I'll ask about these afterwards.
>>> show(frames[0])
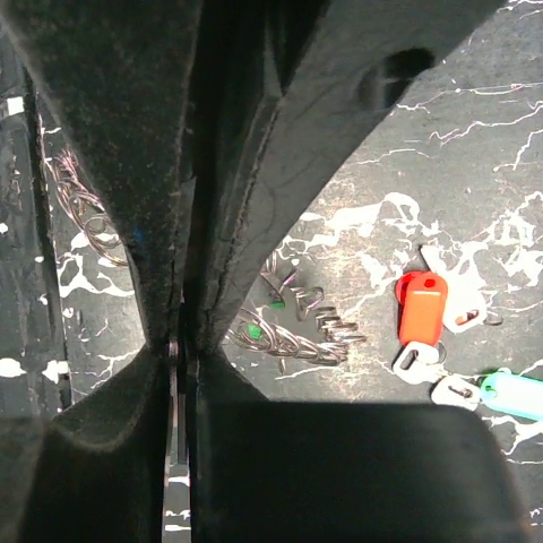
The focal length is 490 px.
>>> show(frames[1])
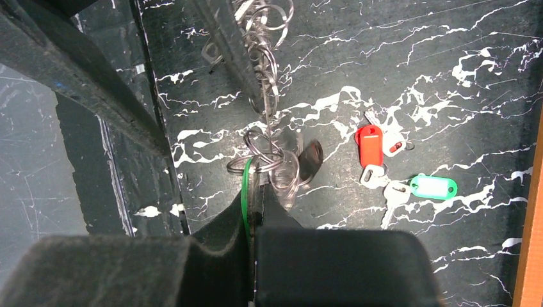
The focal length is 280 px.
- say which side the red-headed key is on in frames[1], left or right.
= right
